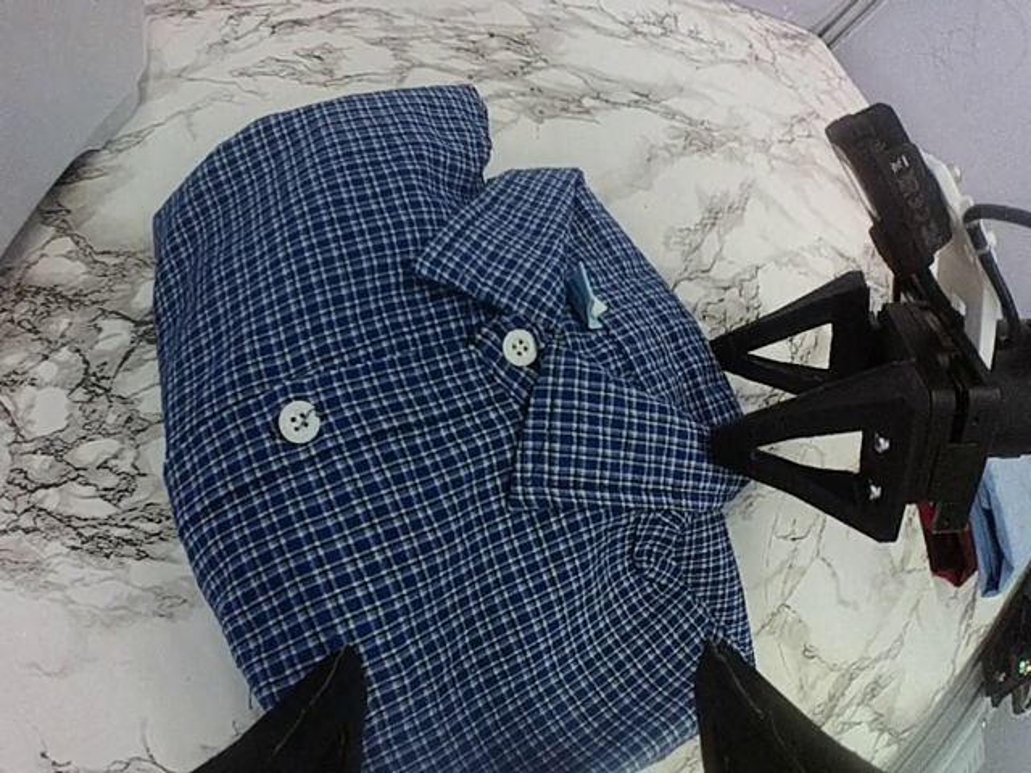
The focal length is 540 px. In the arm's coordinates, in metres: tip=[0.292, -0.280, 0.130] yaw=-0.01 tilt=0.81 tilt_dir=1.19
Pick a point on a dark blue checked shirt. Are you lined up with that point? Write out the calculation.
Dark blue checked shirt: at (477, 511)
Where the gripper would land if lowered straight down: (453, 638)
Error right in the picture: about 0.008 m
Error up in the picture: about 0.040 m
Picture right, in the arm's axes = (cos(yaw), sin(yaw)) = (cos(-0.01), sin(-0.01)) = (1.000, -0.010)
Picture up, in the arm's axes = (-sin(yaw), cos(yaw)) = (0.010, 1.000)
Move = error right * picture right + error up * picture up = 0.008 * (1.000, -0.010) + 0.040 * (0.010, 1.000) = (0.008, 0.040) m
Target = tip + move = (0.292, -0.280) + (0.008, 0.040) = (0.300, -0.240) m
Length of the move = sqrt(0.008^2 + 0.040^2) = 0.041 m
Lined up (within 0.02 m)? 0.041 >= 0.02, so no
